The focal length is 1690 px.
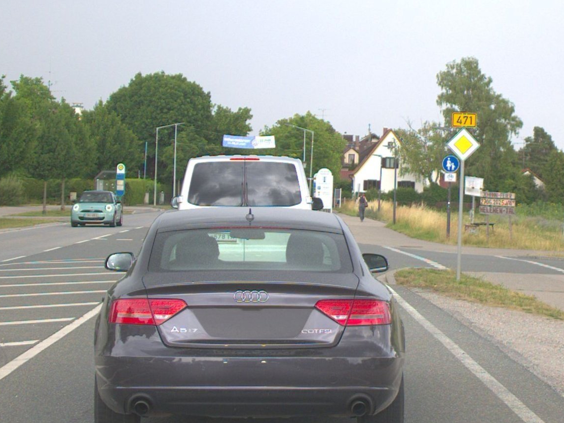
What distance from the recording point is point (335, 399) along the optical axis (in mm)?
8875

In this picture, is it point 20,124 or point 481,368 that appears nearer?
point 481,368

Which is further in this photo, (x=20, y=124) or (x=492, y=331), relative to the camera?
(x=20, y=124)

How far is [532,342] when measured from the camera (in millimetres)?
17886

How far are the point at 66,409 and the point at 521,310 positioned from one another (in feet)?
40.1

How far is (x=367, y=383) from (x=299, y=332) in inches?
17.9

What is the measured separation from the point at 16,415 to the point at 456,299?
44.9 feet

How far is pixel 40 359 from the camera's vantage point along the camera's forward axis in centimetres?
1493

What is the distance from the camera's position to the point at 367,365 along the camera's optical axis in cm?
896

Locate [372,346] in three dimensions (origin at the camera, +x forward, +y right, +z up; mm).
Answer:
(9053, 487, -716)

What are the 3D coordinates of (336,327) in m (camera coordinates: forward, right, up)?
(8.98, 0.29, -0.61)

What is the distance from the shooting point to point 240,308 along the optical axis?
356 inches

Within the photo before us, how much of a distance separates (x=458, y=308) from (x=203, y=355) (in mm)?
13180

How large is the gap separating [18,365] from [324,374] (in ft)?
19.3

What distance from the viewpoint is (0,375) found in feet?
44.5

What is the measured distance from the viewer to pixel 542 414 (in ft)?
37.6

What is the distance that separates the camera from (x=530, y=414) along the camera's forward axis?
37.7 feet

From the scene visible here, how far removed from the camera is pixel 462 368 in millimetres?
14315

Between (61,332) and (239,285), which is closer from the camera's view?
(239,285)

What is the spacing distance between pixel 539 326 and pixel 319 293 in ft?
38.4

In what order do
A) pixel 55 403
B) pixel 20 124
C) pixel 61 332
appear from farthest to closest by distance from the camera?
pixel 20 124 → pixel 61 332 → pixel 55 403

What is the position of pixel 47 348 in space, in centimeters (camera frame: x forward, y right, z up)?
(1594, -221, -128)

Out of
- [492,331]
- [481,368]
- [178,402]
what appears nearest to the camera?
[178,402]
